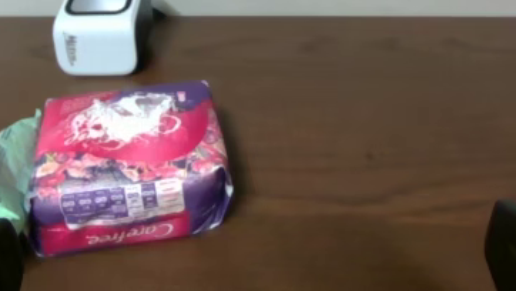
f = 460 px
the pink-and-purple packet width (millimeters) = 121
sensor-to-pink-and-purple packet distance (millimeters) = 280
